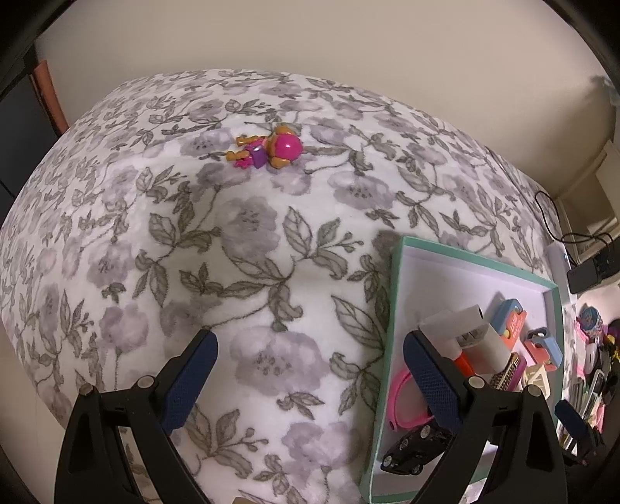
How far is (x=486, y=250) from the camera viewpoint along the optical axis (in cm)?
24.4

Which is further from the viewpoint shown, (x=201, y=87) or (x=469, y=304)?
(x=201, y=87)

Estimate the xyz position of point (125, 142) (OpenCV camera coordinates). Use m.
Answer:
(-0.310, -0.211, 0.271)

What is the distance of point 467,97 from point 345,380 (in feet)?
1.76

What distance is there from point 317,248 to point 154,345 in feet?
0.58

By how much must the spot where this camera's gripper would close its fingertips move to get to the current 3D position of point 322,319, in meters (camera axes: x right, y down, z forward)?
(0.011, 0.009, 0.066)

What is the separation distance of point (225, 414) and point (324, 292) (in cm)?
13.5

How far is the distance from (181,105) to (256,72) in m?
0.18

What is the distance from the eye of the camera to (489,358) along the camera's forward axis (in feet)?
0.49

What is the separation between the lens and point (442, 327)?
0.526 feet

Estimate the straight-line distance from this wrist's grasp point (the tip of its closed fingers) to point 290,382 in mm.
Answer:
72

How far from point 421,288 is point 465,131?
41.1 cm

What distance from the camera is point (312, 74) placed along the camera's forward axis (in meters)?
0.38

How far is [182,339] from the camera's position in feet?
0.58

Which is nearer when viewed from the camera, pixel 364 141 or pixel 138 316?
pixel 138 316

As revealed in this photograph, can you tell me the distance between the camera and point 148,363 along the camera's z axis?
0.531 feet

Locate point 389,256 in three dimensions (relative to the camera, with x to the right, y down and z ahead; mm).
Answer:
(79, -10, 225)

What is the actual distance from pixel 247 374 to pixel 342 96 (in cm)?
44.5

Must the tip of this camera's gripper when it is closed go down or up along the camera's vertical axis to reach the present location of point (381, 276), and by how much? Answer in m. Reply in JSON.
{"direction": "up", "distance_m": 0.026}

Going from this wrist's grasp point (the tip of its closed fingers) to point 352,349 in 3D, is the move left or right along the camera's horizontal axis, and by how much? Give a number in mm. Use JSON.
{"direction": "right", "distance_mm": 36}

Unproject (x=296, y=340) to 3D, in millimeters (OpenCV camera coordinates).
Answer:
(-10, 60, 187)

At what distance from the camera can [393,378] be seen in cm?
17.7

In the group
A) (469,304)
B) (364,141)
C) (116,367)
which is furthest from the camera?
(364,141)

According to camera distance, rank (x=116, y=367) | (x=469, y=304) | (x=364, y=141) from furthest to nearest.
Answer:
(x=364, y=141) → (x=469, y=304) → (x=116, y=367)

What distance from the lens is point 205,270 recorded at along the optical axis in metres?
0.20

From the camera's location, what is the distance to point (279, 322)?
0.19 metres
